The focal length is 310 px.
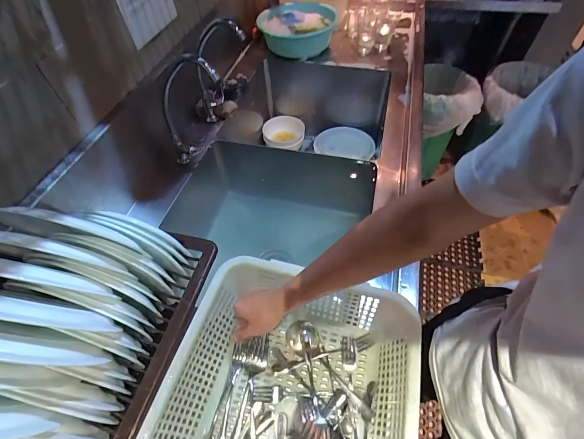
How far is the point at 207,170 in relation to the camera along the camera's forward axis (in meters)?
0.963

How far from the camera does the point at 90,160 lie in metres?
0.751

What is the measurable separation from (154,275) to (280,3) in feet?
4.105

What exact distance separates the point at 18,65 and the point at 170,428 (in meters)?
0.631

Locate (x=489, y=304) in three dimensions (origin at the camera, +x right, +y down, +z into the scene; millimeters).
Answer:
(274, 118, 427)

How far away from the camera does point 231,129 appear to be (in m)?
1.283

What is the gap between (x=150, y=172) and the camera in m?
0.935

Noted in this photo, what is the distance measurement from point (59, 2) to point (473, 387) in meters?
0.963

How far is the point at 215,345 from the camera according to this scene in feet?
1.775

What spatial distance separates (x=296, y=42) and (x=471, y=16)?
155.8 centimetres

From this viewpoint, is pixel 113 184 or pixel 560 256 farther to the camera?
pixel 113 184

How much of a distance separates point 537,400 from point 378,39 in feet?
4.184

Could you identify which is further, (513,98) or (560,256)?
(513,98)

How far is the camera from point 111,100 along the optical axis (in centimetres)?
77.9

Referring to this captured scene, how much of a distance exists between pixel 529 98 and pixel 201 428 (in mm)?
612

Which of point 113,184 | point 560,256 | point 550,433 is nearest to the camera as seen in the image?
point 560,256

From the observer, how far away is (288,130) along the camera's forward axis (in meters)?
1.406

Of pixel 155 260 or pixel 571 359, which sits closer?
pixel 571 359

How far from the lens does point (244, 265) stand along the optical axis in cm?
53.7

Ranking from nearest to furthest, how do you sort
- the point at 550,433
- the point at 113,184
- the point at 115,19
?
the point at 550,433 → the point at 115,19 → the point at 113,184

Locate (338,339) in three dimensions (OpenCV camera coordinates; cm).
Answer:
(8.7, 22.5, 57.8)

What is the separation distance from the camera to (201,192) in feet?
3.171

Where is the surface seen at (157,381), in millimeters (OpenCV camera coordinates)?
(-196, 235, 448)
